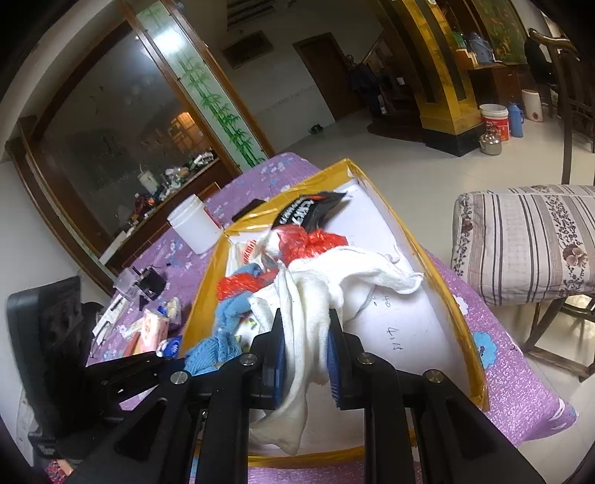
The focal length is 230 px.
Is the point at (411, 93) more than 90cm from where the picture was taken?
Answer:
Yes.
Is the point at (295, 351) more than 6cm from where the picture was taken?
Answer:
Yes.
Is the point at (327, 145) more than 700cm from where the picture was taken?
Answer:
No.
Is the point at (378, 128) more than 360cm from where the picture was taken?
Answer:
No.
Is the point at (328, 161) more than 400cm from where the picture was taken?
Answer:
No.
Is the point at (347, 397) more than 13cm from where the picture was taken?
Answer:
No.
